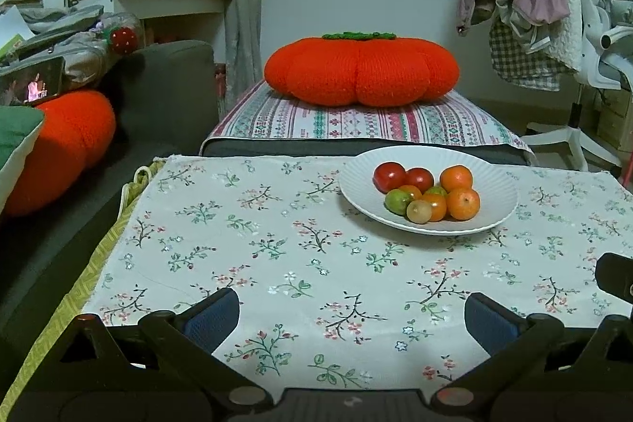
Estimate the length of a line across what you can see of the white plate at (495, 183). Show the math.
True size ~ 20.4 cm
Opposite edges: (338, 181), (518, 199)
Size in pixels = sqrt((518 - 338)**2 + (199 - 181)**2) = 181 px
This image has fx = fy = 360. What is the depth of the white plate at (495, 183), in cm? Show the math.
Depth = focal length * true size / size in pixels = 360 * 20.4 / 181 = 40.6 cm
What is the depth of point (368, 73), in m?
0.51
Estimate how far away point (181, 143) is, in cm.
55.4
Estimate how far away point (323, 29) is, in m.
1.76
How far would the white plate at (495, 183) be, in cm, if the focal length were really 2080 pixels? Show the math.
Depth = focal length * true size / size in pixels = 2080 * 20.4 / 181 = 234.4 cm
